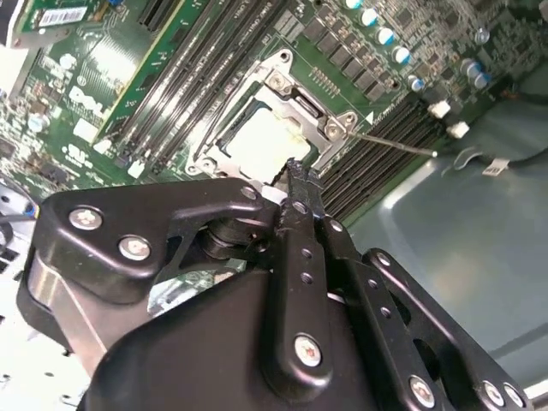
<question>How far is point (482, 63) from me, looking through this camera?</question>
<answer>Approximately 7.8 inches.</answer>
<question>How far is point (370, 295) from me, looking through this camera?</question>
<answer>Approximately 3.4 inches.</answer>
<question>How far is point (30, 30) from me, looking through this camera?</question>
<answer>Approximately 5.1 inches.</answer>
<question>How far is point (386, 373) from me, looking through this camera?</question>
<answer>Approximately 2.6 inches.</answer>
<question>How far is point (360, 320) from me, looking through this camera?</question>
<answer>Approximately 3.2 inches.</answer>
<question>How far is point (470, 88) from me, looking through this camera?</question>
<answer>Approximately 8.1 inches.</answer>
